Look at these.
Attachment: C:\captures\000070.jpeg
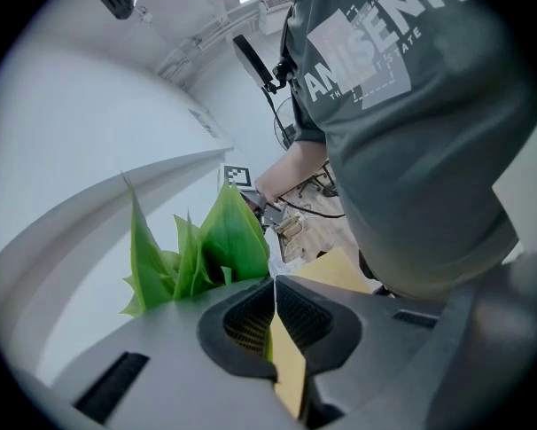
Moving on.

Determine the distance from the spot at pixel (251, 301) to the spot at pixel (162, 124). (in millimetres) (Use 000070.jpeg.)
About 1253 millimeters

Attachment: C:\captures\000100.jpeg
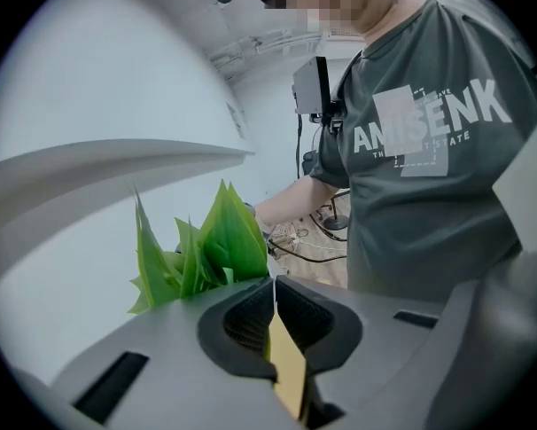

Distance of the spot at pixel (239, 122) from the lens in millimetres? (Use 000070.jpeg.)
About 2183 millimeters

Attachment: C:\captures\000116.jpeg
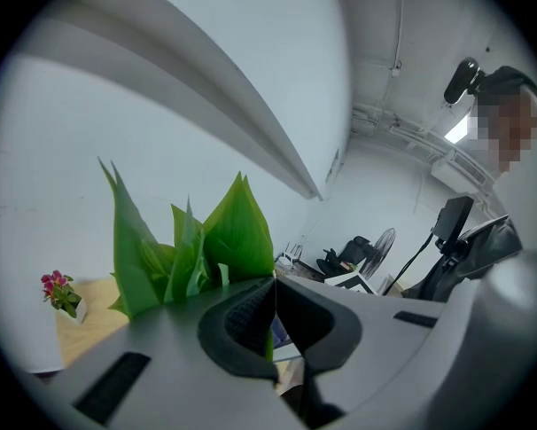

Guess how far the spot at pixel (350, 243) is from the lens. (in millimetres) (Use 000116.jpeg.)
About 2261 millimeters

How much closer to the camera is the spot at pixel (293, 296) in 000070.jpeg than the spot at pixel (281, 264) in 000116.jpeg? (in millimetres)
1744 millimeters

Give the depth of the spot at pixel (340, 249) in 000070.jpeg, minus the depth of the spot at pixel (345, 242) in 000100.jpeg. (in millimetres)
-1135 millimeters

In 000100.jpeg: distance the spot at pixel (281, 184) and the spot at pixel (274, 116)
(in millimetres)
About 1384 millimeters

